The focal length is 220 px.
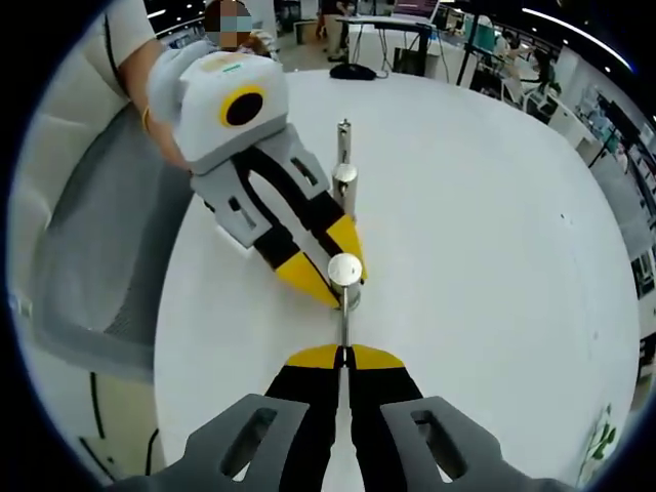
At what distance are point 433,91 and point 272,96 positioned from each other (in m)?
0.49

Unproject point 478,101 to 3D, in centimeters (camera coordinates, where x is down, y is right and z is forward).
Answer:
(-40.1, 37.7, 39.2)

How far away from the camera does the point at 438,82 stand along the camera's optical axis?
429 mm

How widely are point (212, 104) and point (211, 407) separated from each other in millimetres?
223

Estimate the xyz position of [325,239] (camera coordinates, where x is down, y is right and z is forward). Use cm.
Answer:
(-0.7, -0.9, 14.7)

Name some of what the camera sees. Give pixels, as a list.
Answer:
- thin wire cotter pin (343, 326)

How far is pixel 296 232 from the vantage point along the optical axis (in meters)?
0.21

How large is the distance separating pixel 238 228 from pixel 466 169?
0.29m

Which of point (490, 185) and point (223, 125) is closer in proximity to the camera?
point (223, 125)

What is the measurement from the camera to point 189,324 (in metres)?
0.16

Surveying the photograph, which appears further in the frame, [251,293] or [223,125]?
[251,293]

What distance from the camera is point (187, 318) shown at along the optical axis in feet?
0.54

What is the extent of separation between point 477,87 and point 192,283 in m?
2.50

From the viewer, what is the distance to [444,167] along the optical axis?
251mm

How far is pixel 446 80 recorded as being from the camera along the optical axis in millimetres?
1330

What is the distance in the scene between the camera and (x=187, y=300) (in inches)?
6.83

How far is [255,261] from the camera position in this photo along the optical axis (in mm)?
192
